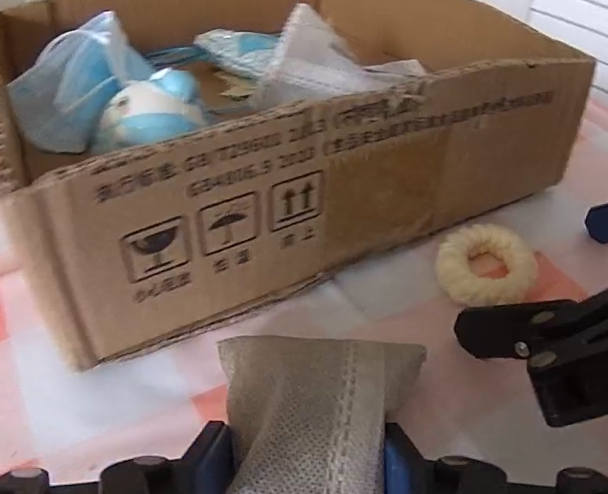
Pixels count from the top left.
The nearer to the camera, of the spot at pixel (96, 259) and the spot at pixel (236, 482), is the spot at pixel (236, 482).
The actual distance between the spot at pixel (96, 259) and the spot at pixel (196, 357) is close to 5.4 cm.
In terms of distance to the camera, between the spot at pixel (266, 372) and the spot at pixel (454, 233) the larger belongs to the spot at pixel (454, 233).
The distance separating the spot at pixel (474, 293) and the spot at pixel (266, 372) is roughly 9.3 cm.
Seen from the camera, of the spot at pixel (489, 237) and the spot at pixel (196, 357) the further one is the spot at pixel (489, 237).
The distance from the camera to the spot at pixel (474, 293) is 20.3 cm.
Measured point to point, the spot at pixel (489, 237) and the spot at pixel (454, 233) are 2.3 cm apart.
